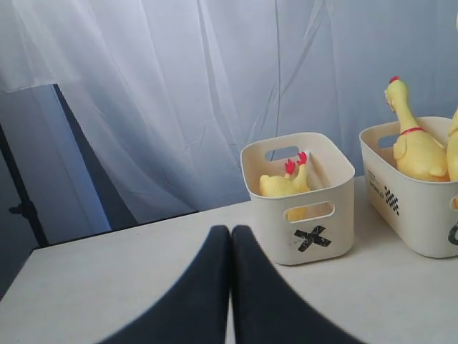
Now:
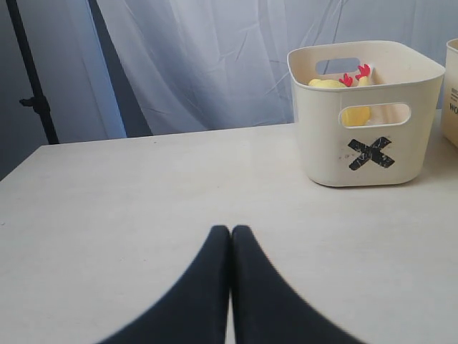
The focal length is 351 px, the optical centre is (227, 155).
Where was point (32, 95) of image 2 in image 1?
[20, 202]
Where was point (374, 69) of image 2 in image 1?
[310, 153]
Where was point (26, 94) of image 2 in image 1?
[14, 202]
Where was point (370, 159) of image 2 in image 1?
[312, 242]
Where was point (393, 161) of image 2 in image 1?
[330, 241]
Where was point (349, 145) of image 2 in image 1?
[295, 234]
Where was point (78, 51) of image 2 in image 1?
[56, 150]
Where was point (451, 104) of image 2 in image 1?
[370, 182]
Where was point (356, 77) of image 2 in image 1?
[297, 162]
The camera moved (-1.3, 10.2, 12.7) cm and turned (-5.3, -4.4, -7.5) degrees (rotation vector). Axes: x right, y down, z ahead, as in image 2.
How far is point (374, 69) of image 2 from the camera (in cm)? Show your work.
Same point in image 1: (310, 153)
Lens distortion: small
With the camera's turn undone = (310, 153) rotated by (5.3, 4.4, 7.5) degrees = (341, 133)
Parallax in y = 133 - 69 = 64 px
Pixels from centre = 133 - 155 = -22 px
Depth = (focal length · move down - pixels from centre · move ahead) / parallax = (351 · 10.2 - (-22) · 12.7) / 64 = (3580.2 - (-279.4)) / 64 = 3859.6 / 64 = 60.3 cm
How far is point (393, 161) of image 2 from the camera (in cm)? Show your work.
Same point in image 1: (330, 241)
Lens distortion: small
With the camera's turn undone = (330, 241) rotated by (5.3, 4.4, 7.5) degrees = (347, 223)
Parallax in y = 223 - 161 = 62 px
Pixels from centre = 223 - 155 = 68 px
Depth = (focal length · move down - pixels from centre · move ahead) / parallax = (351 · 10.2 - 68 · 12.7) / 62 = (3580.2 - 863.6) / 62 = 2716.6 / 62 = 43.8 cm
